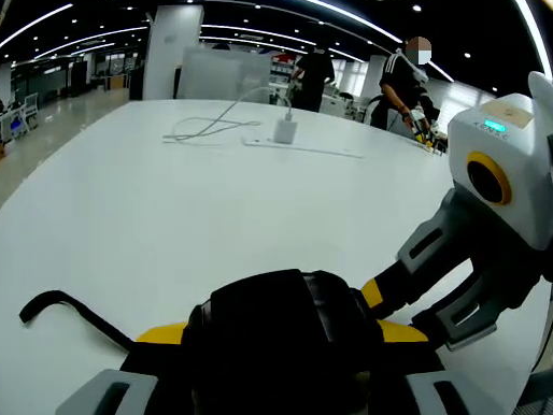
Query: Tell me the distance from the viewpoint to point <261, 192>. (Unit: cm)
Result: Estimated at 30.6 centimetres.
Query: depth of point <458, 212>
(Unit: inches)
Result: The depth is 4.2 inches.
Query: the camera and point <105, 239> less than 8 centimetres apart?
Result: no
